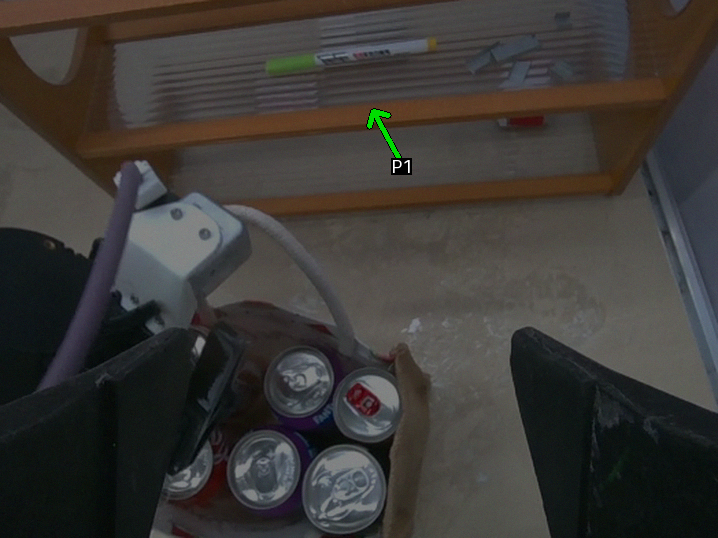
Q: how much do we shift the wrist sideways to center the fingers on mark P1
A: Right: 1.6 cm.
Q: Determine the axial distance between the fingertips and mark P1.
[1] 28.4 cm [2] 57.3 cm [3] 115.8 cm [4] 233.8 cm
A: 1
